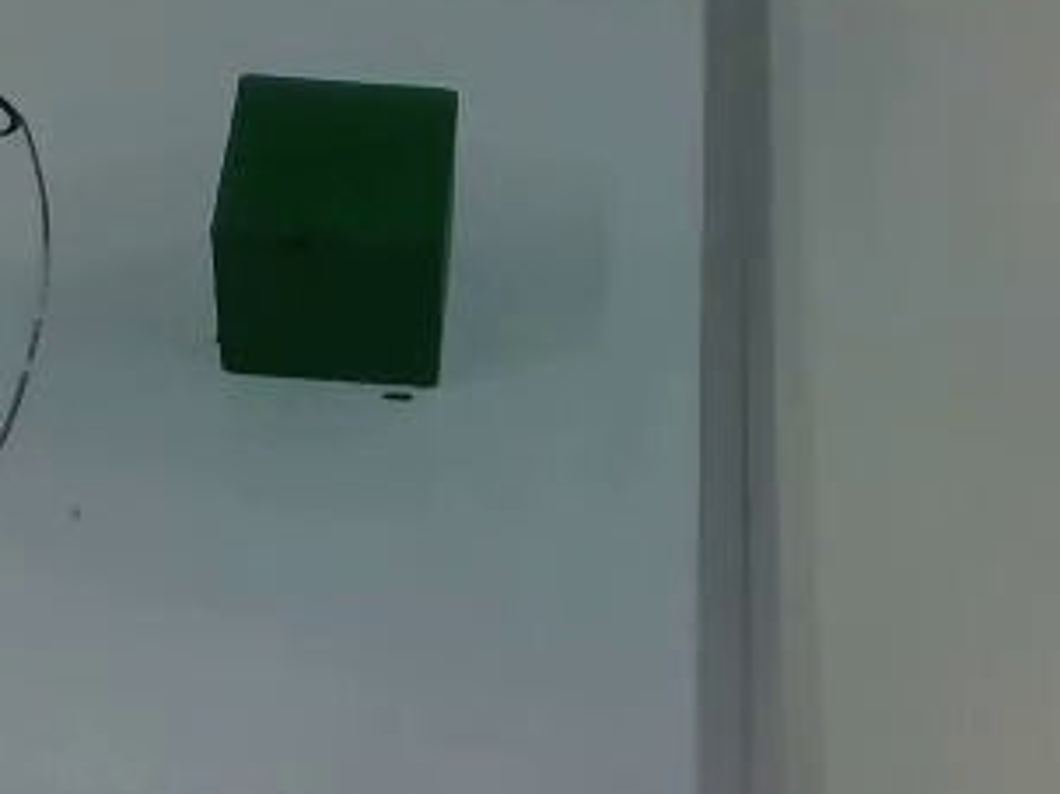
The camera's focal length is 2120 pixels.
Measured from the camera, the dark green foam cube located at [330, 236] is 45.3 cm away.
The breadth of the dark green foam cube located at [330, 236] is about 5.0 cm.
